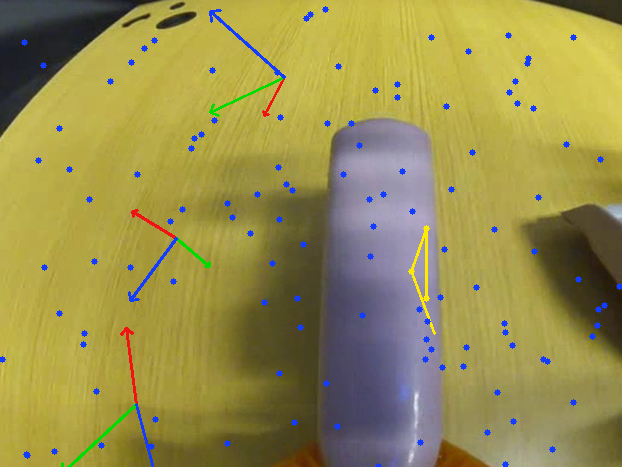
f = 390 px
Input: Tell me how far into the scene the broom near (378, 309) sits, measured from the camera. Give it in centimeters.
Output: ~10.9 cm
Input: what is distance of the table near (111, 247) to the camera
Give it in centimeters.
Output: ~21.3 cm
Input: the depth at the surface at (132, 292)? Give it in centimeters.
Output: ~19.4 cm
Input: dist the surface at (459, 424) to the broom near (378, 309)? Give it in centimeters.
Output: ~8.5 cm
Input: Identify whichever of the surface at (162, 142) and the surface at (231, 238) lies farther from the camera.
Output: the surface at (162, 142)
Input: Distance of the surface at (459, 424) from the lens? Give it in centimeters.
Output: ~13.8 cm
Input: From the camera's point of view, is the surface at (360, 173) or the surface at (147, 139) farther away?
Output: the surface at (147, 139)
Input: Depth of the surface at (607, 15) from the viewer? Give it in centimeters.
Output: ~36.3 cm
